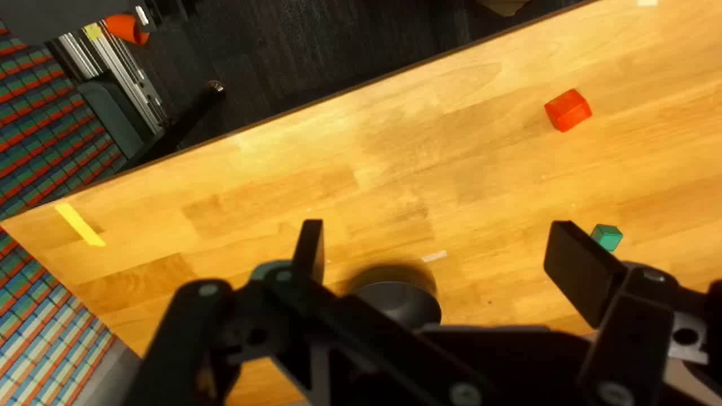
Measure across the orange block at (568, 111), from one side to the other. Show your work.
Physical size ≈ 4.3 cm
Opposite edges: (559, 96), (576, 124)
Apparent size = √((576 − 559)² + (124 − 96)²) = 33 px
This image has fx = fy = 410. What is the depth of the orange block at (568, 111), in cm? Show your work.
Distance = focal length × physical size / apparent size = 410 × 4.3 / 33 = 53.4 cm
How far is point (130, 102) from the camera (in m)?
1.219
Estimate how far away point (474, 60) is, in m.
0.524
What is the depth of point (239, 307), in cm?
10.8
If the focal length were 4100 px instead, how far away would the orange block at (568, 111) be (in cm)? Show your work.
Distance = focal length × physical size / apparent size = 4100 × 4.3 / 33 = 534.2 cm
